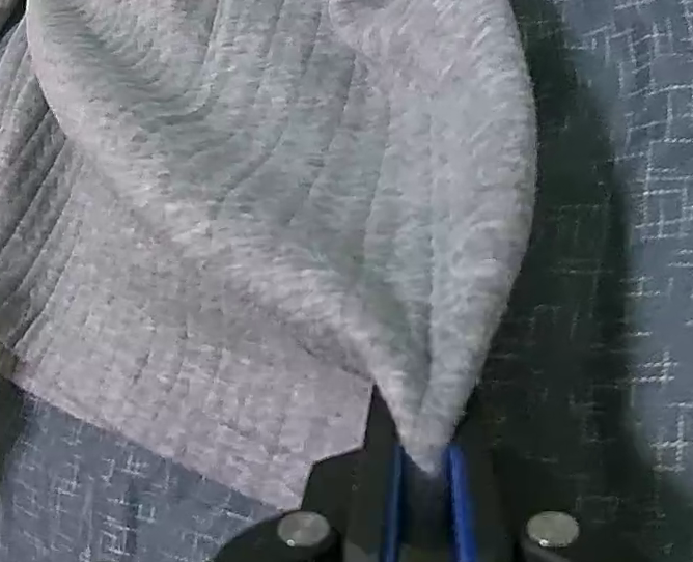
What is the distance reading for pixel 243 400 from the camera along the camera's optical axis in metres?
0.208

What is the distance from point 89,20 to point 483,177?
0.807 ft

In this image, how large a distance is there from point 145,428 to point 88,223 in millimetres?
103

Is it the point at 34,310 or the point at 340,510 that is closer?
the point at 340,510

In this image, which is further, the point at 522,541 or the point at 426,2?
the point at 426,2

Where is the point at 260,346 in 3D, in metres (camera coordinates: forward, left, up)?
(0.208, 0.028, -0.022)

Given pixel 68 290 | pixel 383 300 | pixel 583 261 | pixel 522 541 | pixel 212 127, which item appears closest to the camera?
pixel 522 541

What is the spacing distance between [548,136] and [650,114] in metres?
0.035

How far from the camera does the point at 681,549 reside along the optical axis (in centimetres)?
13.6

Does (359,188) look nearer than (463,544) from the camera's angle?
No

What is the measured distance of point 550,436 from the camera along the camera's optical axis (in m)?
0.169

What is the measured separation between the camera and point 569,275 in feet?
0.589

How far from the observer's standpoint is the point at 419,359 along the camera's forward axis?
123 mm

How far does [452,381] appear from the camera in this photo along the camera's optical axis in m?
0.116

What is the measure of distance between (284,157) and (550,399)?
0.358ft

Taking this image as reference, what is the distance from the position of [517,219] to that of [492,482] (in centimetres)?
6.7

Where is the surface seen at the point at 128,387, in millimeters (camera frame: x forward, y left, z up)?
(241, 87, -43)

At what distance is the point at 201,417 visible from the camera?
21.8 centimetres

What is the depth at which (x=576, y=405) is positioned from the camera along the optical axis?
0.167 m

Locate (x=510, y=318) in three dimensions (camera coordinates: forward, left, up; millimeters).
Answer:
(186, -49, -12)

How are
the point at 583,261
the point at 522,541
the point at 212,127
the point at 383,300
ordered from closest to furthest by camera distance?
the point at 522,541 < the point at 383,300 < the point at 583,261 < the point at 212,127

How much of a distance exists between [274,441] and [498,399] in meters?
0.072

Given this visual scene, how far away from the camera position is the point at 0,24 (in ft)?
1.372
